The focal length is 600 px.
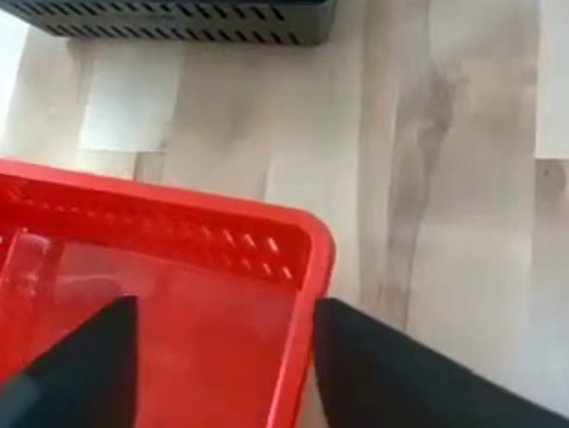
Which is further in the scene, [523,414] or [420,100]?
[420,100]

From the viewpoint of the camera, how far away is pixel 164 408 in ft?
0.70

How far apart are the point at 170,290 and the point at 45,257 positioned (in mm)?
59

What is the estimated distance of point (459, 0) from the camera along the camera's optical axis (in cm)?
23.3

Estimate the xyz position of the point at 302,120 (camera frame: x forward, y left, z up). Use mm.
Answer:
(234, -6, 36)

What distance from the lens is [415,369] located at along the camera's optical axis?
0.08 meters

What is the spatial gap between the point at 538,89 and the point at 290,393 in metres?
0.14

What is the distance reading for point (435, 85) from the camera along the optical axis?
8.90 inches

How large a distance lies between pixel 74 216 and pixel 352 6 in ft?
0.44

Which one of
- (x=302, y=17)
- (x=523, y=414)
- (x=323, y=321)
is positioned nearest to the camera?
(x=523, y=414)

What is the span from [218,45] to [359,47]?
58mm

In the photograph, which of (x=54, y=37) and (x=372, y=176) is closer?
(x=372, y=176)

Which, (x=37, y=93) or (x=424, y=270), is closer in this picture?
(x=424, y=270)

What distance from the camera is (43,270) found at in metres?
0.24

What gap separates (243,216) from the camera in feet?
0.53

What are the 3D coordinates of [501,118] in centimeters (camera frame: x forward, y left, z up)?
(21.8, -7.2, 3.2)

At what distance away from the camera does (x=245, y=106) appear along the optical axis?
0.24 meters

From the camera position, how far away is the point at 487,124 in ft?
0.72

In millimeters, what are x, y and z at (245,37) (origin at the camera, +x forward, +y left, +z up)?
(234, 16, 68)

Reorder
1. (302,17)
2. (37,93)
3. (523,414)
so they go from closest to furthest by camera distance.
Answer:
(523,414)
(302,17)
(37,93)

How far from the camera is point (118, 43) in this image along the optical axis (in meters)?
0.26

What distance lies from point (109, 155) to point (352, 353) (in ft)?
0.61

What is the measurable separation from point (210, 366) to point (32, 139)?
0.444 ft
